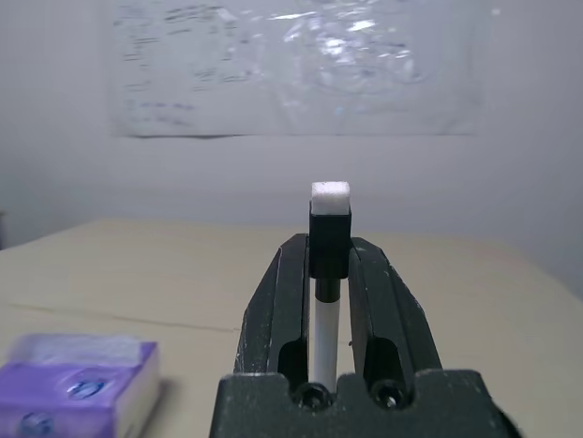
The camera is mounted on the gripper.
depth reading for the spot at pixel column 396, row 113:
1.3 meters.
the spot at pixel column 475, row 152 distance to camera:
1.3 meters.
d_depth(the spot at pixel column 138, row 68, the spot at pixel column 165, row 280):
0.8 meters.
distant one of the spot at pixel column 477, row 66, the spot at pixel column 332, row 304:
The spot at pixel column 477, row 66.
